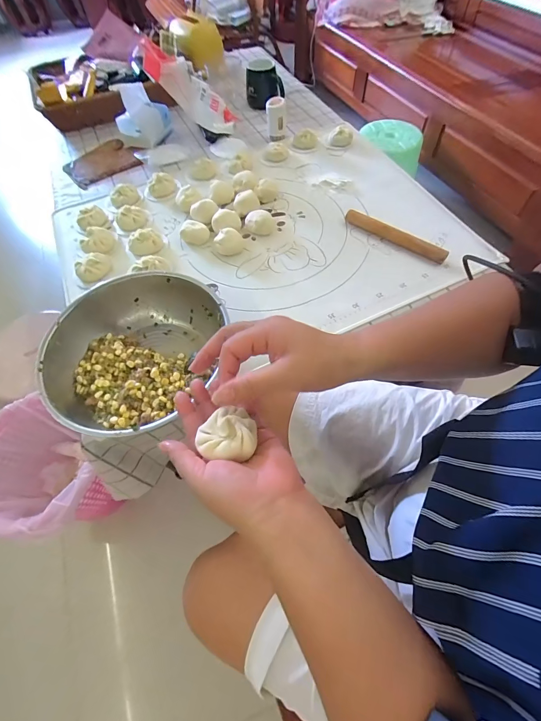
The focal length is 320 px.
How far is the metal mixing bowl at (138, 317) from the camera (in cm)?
49.6
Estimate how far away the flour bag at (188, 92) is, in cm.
79.3
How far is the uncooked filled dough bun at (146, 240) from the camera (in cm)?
65.1
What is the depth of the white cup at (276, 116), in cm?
82.4
